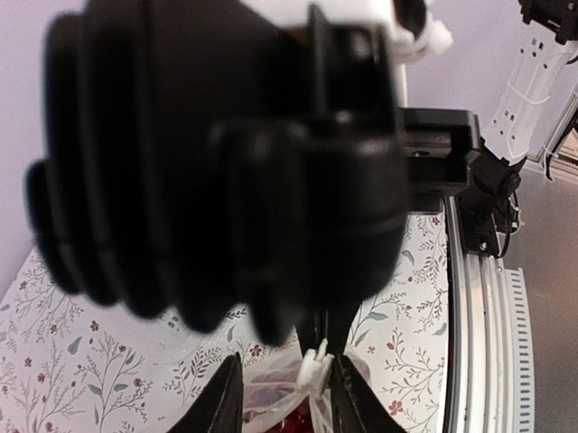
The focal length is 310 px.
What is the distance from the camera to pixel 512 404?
0.893ft

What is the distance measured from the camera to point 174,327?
0.37m

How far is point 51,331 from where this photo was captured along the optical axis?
1.141 feet

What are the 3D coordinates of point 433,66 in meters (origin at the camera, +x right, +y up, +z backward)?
(0.291, 0.290, -0.516)

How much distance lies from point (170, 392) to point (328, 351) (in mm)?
311

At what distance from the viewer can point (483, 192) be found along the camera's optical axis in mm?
416

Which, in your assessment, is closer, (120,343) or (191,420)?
(191,420)

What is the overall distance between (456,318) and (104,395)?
480 millimetres

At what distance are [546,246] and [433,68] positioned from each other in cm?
40.6

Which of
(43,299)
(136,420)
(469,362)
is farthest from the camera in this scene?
(43,299)

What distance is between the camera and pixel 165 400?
1.001ft

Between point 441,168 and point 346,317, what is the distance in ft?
0.19

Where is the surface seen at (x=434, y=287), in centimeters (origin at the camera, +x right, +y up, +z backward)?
(21.0, -10.6, -39.3)

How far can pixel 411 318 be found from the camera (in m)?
0.37

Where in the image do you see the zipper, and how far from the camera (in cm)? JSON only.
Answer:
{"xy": [316, 373], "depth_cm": 9.2}

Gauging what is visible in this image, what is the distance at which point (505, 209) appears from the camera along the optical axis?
0.44 m

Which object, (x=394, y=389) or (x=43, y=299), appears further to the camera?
(x=43, y=299)

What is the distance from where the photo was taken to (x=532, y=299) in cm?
36.2
